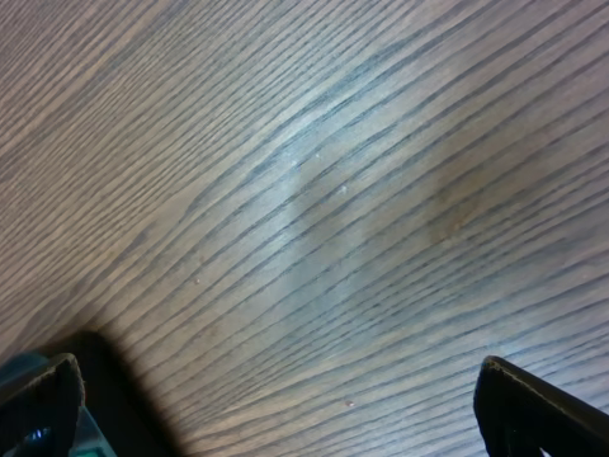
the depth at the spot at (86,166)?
About 23.4 centimeters from the camera.
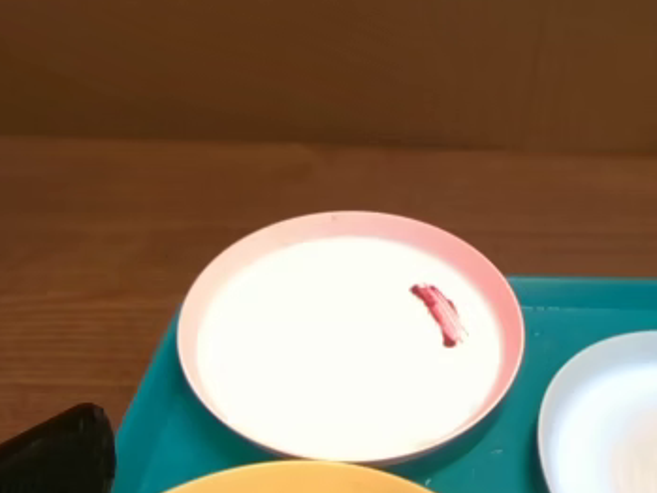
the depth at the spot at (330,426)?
About 30.6 centimeters from the camera.
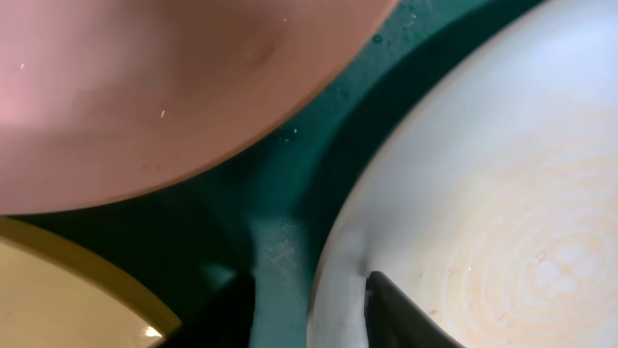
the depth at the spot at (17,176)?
About 7.1 centimeters from the camera.
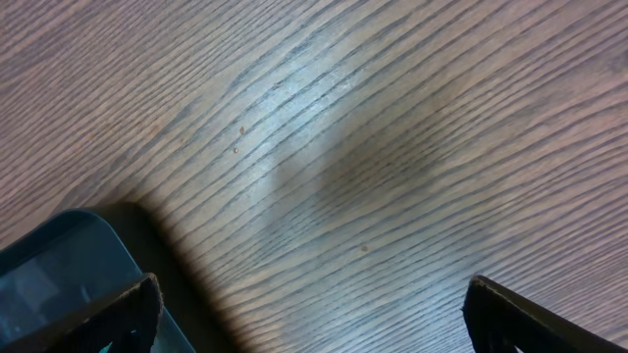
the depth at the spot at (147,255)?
About 20.5 centimeters from the camera.
